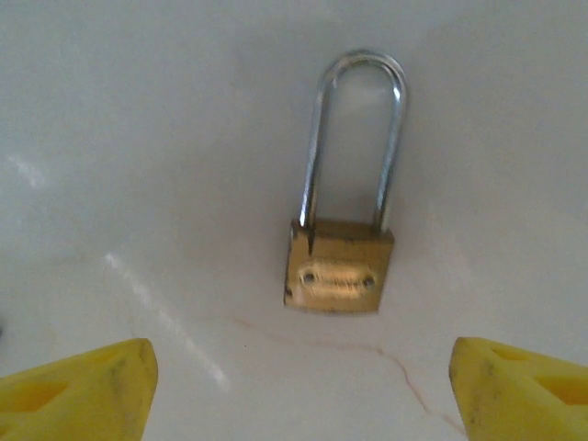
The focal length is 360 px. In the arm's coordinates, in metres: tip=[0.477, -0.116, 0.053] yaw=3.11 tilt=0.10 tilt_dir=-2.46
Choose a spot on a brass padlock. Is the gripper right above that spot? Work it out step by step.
Brass padlock: at (337, 257)
Where the gripper would land: (295, 312)
Offset right in the image ≈ 0.012 m
Offset up in the image ≈ 0.018 m
Image right, in the arm's axes = (cos(yaw), sin(yaw)) = (cos(3.11), sin(3.11)) = (-1.000, 0.032)
Image up, in the arm's axes = (-sin(yaw), cos(yaw)) = (-0.032, -1.000)
Move = offset right * image right + offset up * image up = 0.012 * (-1.000, 0.032) + 0.018 * (-0.032, -1.000) = (-0.013, -0.018) m
Target = tip + move = (0.477, -0.116) + (-0.013, -0.018) = (0.464, -0.134) m
Length of the move = sqrt((-0.013)^2 + (-0.018)^2) = 0.022 m
Lined up (within 0.02 m)? 0.022 >= 0.02, so no
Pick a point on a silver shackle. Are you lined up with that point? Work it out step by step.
Silver shackle: at (360, 57)
Where the gripper would land: (295, 312)
Offset right in the image ≈ 0.019 m
Offset up in the image ≈ 0.071 m
Image right, in the arm's axes = (cos(yaw), sin(yaw)) = (cos(3.11), sin(3.11)) = (-1.000, 0.032)
Image up, in the arm's axes = (-sin(yaw), cos(yaw)) = (-0.032, -1.000)
Move = offset right * image right + offset up * image up = 0.019 * (-1.000, 0.032) + 0.071 * (-0.032, -1.000) = (-0.021, -0.070) m
Target = tip + move = (0.477, -0.116) + (-0.021, -0.070) = (0.456, -0.186) m
Length of the move = sqrt((-0.021)^2 + (-0.070)^2) = 0.073 m
Lined up (within 0.02 m)? 0.073 >= 0.02, so no
